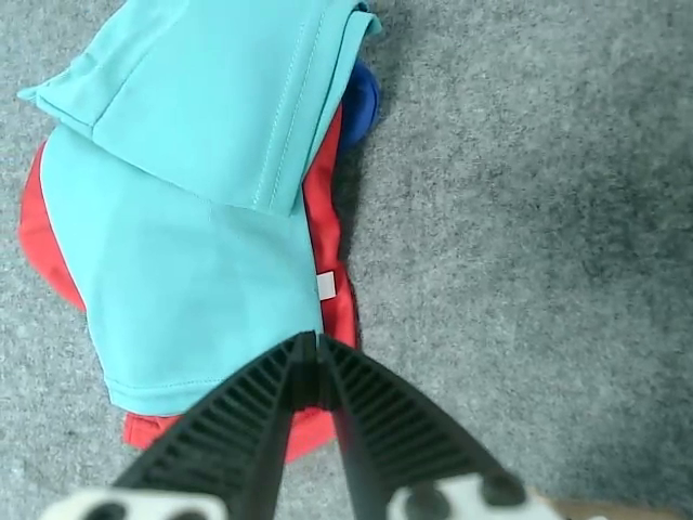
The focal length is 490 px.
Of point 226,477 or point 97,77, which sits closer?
point 226,477

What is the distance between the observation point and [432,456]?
0.280 ft

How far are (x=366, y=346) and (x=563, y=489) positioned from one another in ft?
0.364

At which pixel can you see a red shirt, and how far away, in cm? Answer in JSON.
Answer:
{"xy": [326, 261], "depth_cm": 24.6}

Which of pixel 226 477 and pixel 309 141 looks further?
pixel 309 141

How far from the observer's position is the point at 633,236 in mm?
220

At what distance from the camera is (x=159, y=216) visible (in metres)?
0.223

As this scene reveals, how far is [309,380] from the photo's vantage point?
0.120m

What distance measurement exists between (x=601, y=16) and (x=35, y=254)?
335mm

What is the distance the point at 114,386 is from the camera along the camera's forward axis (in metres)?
0.272

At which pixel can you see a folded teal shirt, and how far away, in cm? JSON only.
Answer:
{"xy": [207, 217], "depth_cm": 21.8}

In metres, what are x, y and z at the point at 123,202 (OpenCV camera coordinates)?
(-0.102, -0.027, 0.227)

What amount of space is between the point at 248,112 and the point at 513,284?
145mm

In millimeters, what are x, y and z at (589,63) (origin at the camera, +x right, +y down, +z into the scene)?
(114, -92, 229)

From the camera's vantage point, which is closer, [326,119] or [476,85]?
[326,119]

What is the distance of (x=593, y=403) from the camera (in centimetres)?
22.1

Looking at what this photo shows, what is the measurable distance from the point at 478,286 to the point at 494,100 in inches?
3.63

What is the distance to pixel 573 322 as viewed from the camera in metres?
0.226

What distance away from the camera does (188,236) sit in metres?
0.224
